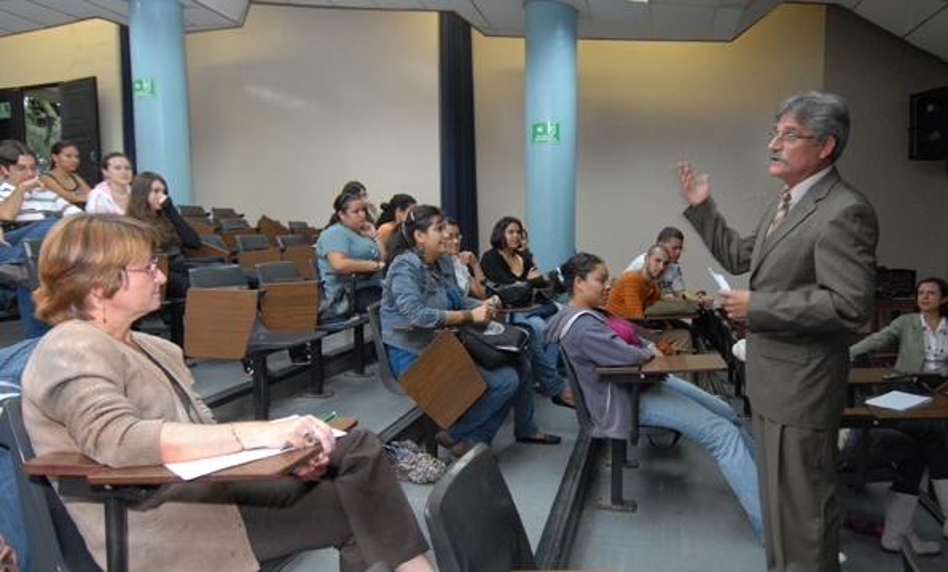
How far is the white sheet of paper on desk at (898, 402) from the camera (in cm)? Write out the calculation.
Opposite edges: (865, 403), (931, 398)
Real span ~ 24.1 cm
Span in pixels = sqrt((931 - 865)**2 + (403 - 398)**2) = 66 px
Focal length ~ 680 px
Distance from the camera = focal length * real span / span in pixels = 680 * 24.1 / 66 = 248.3 cm
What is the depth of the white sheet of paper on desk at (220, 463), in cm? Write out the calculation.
Opposite edges: (170, 471), (291, 450)
Real span ~ 24.2 cm
Span in pixels = sqrt((291 - 170)**2 + (471 - 450)**2) = 123 px
Distance from the camera = focal length * real span / span in pixels = 680 * 24.2 / 123 = 133.8 cm
